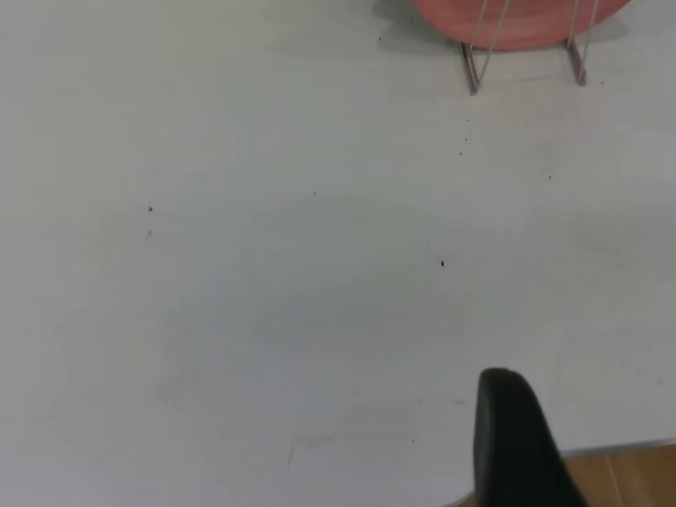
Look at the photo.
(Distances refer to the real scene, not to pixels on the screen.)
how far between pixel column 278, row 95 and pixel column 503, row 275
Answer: 22.6 centimeters
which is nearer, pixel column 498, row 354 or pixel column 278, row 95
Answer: pixel column 498, row 354
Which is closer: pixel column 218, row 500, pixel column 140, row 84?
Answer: pixel column 218, row 500
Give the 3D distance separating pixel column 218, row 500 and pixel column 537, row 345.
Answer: 22.1 centimeters
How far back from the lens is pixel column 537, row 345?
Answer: 43.8 centimeters
